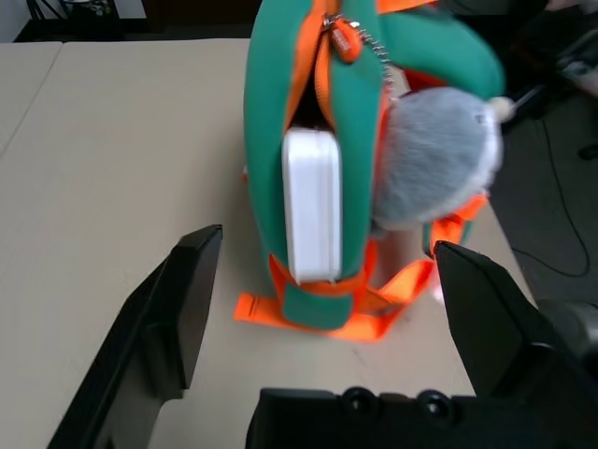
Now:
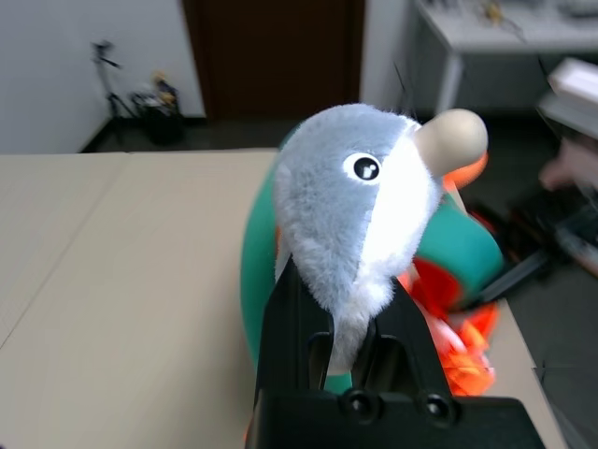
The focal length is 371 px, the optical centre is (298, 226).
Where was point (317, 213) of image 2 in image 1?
moved
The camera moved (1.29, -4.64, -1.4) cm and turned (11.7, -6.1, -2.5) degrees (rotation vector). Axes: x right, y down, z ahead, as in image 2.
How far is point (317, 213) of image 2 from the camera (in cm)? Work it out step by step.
In image 1: it moved, so can't triangulate
Depth by eye ≈ 9.9 cm
